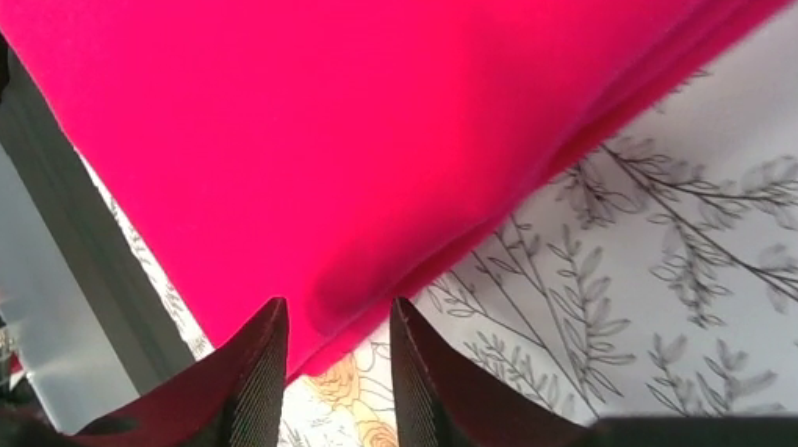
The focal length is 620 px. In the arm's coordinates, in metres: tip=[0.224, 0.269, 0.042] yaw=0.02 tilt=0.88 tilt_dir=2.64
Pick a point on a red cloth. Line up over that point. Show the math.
Red cloth: pixel (319, 60)
Spot straight below the gripper: (362, 295)
Offset right in the image ~ -0.016 m
Offset up in the image ~ 0.055 m
Image right, in the arm's axes = (cos(yaw), sin(yaw)) = (cos(0.02), sin(0.02)) = (1.000, 0.020)
Image up, in the arm's axes = (-sin(yaw), cos(yaw)) = (-0.020, 1.000)
Move = offset right * image right + offset up * image up = -0.016 * (1.000, 0.020) + 0.055 * (-0.020, 1.000) = (-0.017, 0.055) m
Target = tip + move = (0.224, 0.269) + (-0.017, 0.055) = (0.207, 0.324) m
Distance to move = sqrt((-0.017)**2 + 0.055**2) = 0.058 m
Already lined up (within 0.02 m)? 0.058 >= 0.02, so no
